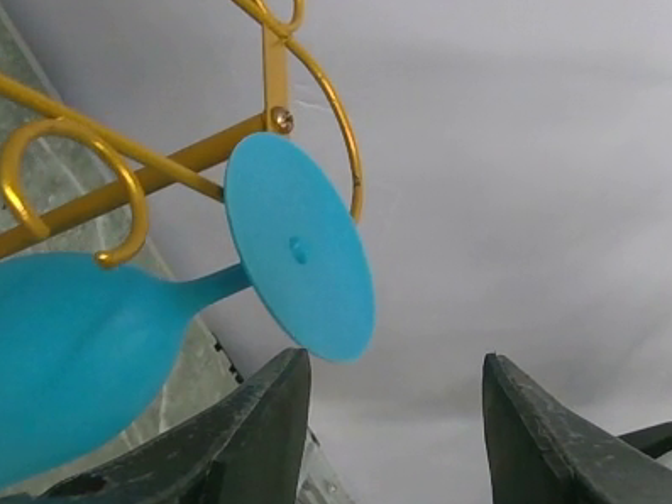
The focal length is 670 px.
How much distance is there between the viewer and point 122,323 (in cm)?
22.4

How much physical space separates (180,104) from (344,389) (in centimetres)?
32.5

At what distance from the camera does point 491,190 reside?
0.55 metres

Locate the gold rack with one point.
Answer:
(82,193)

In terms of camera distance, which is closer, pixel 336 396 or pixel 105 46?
pixel 105 46

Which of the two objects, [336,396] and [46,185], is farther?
[336,396]

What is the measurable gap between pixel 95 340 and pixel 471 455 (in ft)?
1.79

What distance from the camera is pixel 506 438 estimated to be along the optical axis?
110mm

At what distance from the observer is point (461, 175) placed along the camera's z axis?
1.806ft

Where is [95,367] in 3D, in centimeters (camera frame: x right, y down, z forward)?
(-7.9, 3.8, 22.5)

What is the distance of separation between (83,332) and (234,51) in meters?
0.40

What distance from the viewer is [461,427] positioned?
2.198 ft

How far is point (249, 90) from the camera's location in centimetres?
58.2

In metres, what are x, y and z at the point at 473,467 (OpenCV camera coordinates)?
(0.147, 0.231, 0.690)

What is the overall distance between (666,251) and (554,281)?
9.5 centimetres

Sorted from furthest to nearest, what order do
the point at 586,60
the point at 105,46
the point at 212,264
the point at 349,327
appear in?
the point at 212,264, the point at 105,46, the point at 586,60, the point at 349,327

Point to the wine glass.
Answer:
(31, 362)

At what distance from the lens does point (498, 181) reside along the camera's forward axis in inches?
21.37

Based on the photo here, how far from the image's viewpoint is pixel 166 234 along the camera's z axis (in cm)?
66.4
